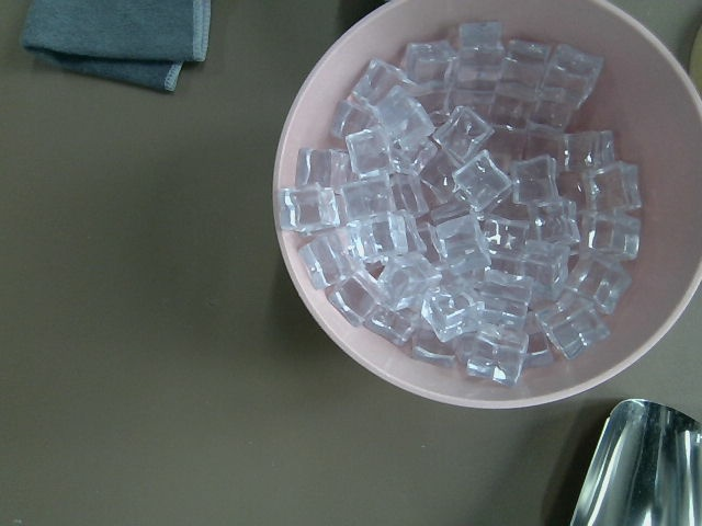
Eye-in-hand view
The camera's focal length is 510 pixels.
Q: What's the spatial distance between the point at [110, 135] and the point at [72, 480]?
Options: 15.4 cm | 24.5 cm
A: 24.5 cm
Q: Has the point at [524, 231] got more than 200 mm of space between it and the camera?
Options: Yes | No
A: Yes
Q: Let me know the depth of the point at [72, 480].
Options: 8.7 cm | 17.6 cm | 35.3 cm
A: 35.3 cm
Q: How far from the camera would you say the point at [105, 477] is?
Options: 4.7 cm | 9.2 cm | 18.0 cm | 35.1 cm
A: 35.1 cm
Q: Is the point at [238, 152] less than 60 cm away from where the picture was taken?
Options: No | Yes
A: Yes
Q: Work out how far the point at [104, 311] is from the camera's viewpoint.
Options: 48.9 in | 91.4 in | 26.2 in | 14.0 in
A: 14.0 in
